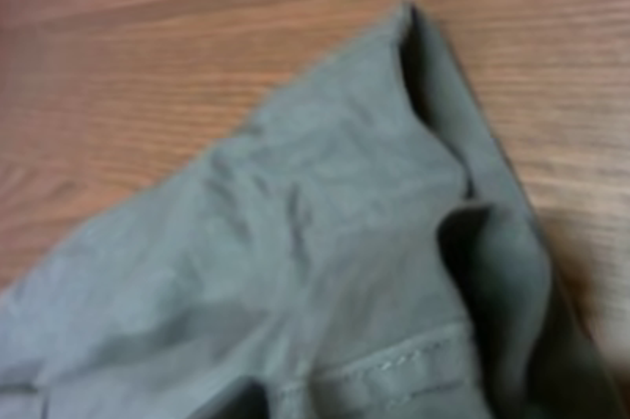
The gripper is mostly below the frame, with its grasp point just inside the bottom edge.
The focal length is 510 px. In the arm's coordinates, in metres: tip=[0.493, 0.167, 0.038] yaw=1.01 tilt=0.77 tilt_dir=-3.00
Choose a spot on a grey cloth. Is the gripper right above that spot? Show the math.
Grey cloth: pixel (321, 273)
Spot straight below the gripper: (479, 369)
Offset right in the image ≈ -0.044 m
Offset up in the image ≈ 0.025 m
Image right, in the arm's axes = (cos(yaw), sin(yaw)) = (cos(1.01), sin(1.01)) = (0.532, 0.847)
Image up, in the arm's axes = (-sin(yaw), cos(yaw)) = (-0.847, 0.532)
Move = offset right × image right + offset up × image up = -0.044 × (0.532, 0.847) + 0.025 × (-0.847, 0.532) = (-0.045, -0.024) m
New position = tip + move = (0.493, 0.167) + (-0.045, -0.024) = (0.448, 0.143) m
Length of the move = √((-0.045)² + (-0.024)²) = 0.051 m
Lined up (within 0.02 m)? 0.051 ≥ 0.02, so no
